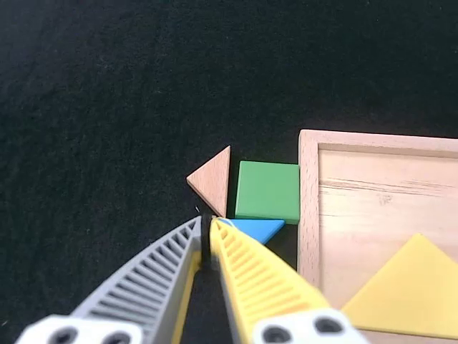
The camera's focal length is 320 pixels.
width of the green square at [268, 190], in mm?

35 mm

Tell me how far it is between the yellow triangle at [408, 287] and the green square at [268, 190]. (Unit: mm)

84 mm

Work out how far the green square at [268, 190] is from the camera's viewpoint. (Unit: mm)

186 mm

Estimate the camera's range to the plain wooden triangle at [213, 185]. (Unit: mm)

190 mm

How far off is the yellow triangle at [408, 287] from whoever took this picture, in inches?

6.3 in

